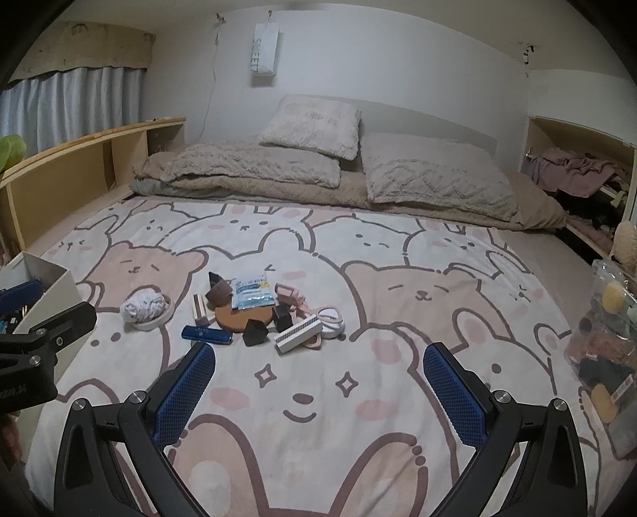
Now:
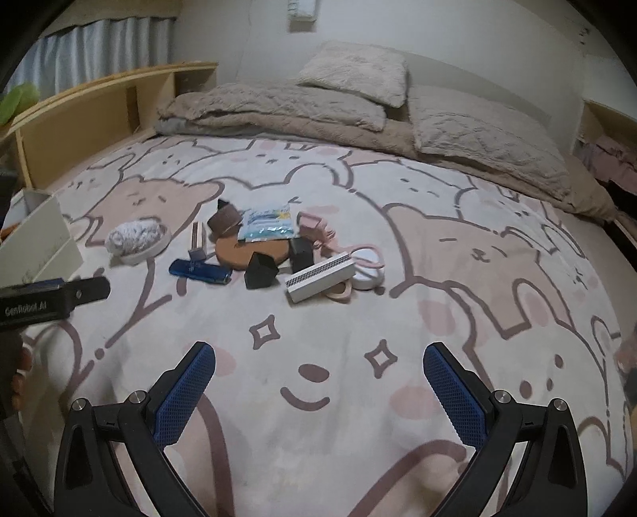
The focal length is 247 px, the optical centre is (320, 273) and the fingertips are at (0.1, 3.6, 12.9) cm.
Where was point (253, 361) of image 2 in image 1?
[261, 396]
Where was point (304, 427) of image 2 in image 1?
[302, 433]
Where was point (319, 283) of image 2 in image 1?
[298, 338]
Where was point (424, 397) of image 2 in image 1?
[380, 405]
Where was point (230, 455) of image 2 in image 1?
[258, 461]
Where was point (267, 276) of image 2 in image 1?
[260, 335]
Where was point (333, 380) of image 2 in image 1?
[316, 402]
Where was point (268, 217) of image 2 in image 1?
[252, 287]
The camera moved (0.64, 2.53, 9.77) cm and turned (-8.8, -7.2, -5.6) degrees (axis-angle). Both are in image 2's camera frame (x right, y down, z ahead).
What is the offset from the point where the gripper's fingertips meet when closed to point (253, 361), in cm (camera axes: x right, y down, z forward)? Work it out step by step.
Match in image 1: (261, 396)
Lens distortion: too large to triangulate
Depth ~ 17.9 cm
Right of the camera ~ -5.3 cm
Down from the camera ~ 6.8 cm
From the fingertips = (right, down, depth) - fingertips = (-5.3, 6.8, 17.9) - (0.1, 3.6, 12.9) = (-5.4, 3.2, 5.0) cm
If I closed now, would that point be between the fingertips? no
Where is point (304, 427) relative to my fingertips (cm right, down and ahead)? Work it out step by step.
Match in image 1: (302, 433)
Lens distortion: too large to triangulate
Depth ~ 14.3 cm
Right of the camera ~ -1.1 cm
Down from the camera ~ 10.4 cm
From the fingertips = (right, down, depth) - fingertips = (-1.1, 10.4, 14.3) - (0.1, 3.6, 12.9) = (-1.2, 6.8, 1.4) cm
If I closed now, would that point be between the fingertips? no
